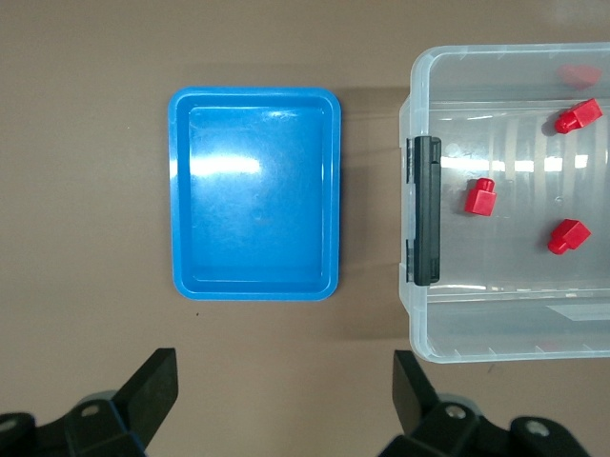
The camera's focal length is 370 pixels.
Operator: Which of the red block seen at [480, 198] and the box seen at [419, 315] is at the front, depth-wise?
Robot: the box
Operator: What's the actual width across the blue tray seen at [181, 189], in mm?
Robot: approximately 265 mm
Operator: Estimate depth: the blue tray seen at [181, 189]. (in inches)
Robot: approximately 22.9 in
